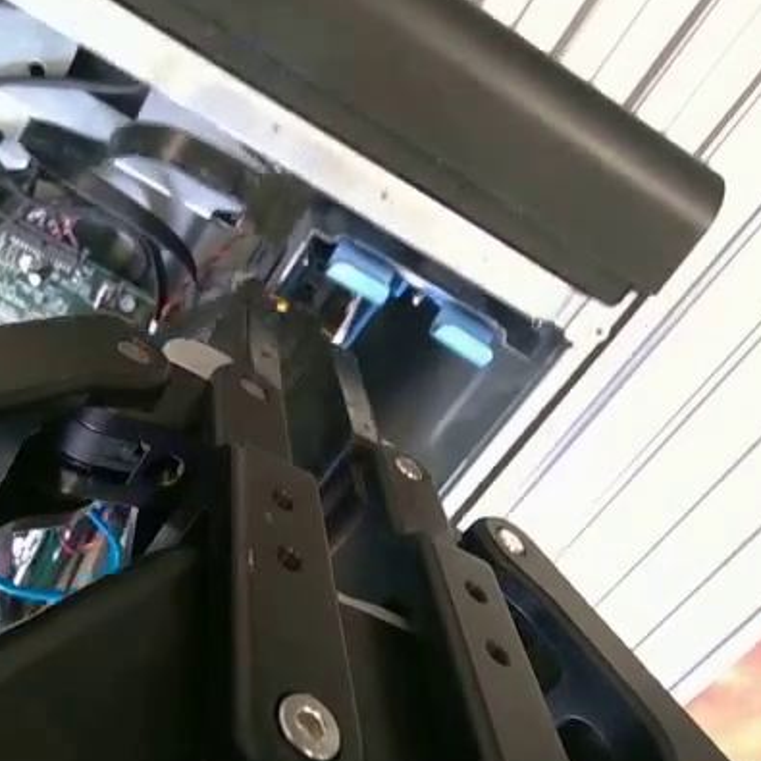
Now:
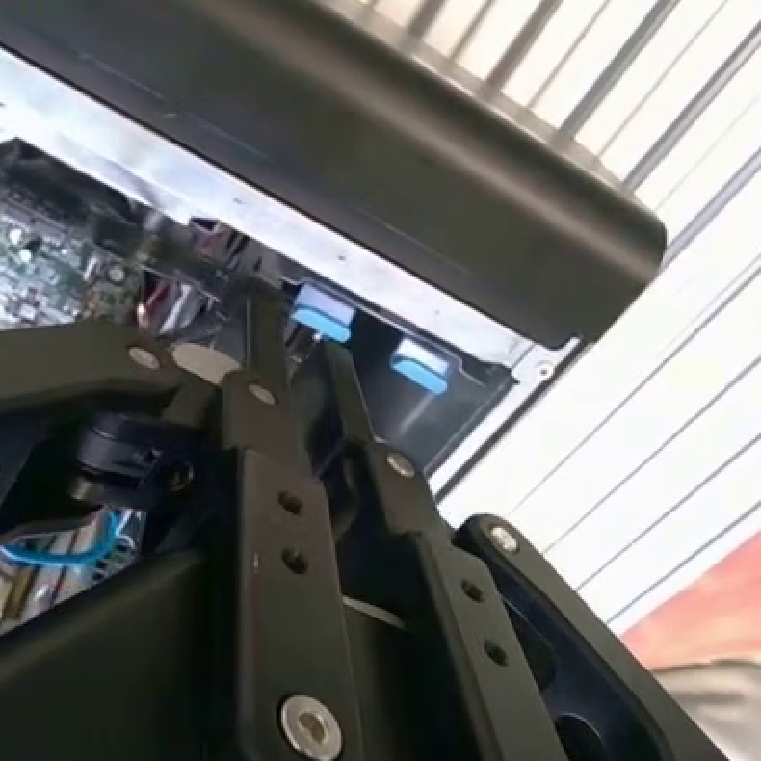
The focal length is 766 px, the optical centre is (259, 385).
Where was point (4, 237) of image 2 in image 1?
[14, 264]
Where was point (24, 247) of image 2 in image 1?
[33, 272]
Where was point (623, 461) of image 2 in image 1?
[652, 521]
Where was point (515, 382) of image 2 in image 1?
[567, 345]
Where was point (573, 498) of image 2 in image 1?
[600, 563]
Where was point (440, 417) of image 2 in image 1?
[478, 412]
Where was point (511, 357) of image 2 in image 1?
[564, 315]
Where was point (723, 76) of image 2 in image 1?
[735, 112]
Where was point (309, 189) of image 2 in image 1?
[353, 117]
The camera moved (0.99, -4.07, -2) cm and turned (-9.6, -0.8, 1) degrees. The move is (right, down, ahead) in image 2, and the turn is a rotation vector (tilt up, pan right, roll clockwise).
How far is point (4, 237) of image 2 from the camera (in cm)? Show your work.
Same point in image 1: (14, 264)
Lens distortion: small
Without the rotation = (14, 264) rotated by (9.6, 0.8, -1) degrees = (13, 133)
Disparity in y = 133 - 237 = -104 px
Pixels from centre = 133 - 385 = -252 px
Depth = (focal length * move down - pixels from centre * move ahead) / disparity = (766 * (-4.07) - (-252) * (-2)) / (-104) = (-3117.62 - 504) / (-104) = -3621.62 / (-104) = 34.8 cm
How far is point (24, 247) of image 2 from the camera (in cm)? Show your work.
Same point in image 1: (33, 272)
Lens distortion: small
Without the rotation = (33, 272) rotated by (9.6, 0.8, -1) degrees = (33, 141)
Disparity in y = 141 - 247 = -106 px
Pixels from centre = 141 - 385 = -244 px
Depth = (focal length * move down - pixels from centre * move ahead) / disparity = (766 * (-4.07) - (-244) * (-2)) / (-106) = (-3117.62 - 488) / (-106) = -3605.62 / (-106) = 34.0 cm
